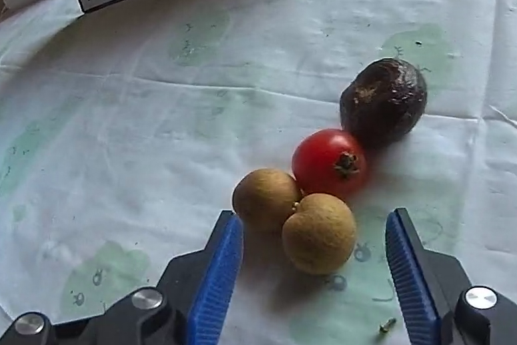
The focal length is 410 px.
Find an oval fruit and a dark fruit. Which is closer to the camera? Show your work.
Oval fruit: at (319, 236), depth ≈ 13.3 cm
Dark fruit: at (385, 98), depth ≈ 16.0 cm
Compare the depths: 13.3 < 16.0
Answer: oval fruit
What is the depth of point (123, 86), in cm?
26.4
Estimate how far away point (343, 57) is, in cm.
22.5
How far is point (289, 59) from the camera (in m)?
0.235
